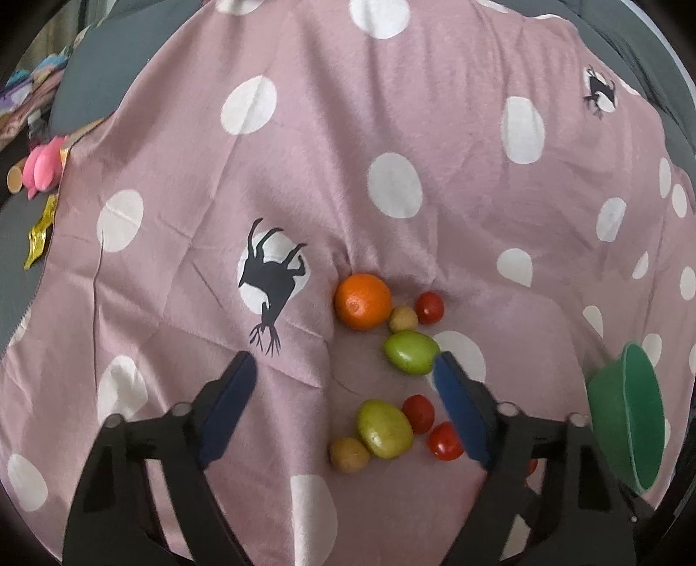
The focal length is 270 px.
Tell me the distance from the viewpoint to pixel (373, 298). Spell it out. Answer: Twenty centimetres.
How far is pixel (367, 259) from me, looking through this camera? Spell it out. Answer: Twenty-two centimetres.
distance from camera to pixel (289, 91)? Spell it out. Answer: Twenty centimetres.
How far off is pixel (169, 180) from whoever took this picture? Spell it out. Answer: Twenty-two centimetres.
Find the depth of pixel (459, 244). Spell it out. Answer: Twenty-seven centimetres.
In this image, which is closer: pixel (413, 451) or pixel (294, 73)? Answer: Pixel (413, 451).
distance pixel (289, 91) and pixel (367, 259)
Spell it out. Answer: Eighteen centimetres.
